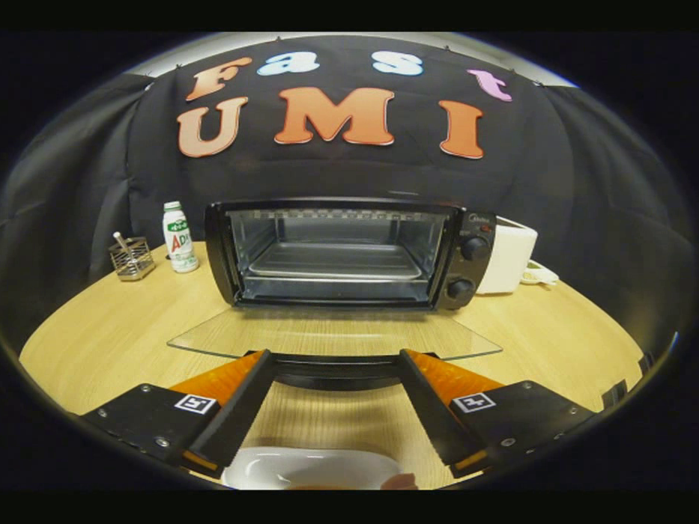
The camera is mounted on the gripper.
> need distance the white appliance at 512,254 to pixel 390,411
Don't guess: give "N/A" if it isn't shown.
34.0 centimetres
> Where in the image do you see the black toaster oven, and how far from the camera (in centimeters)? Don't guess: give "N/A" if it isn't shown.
475,216, 26.3 centimetres
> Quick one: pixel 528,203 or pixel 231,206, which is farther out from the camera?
pixel 528,203
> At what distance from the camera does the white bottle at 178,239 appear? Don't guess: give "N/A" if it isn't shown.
41.9 centimetres
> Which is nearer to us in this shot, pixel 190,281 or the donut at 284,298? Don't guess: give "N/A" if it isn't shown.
N/A
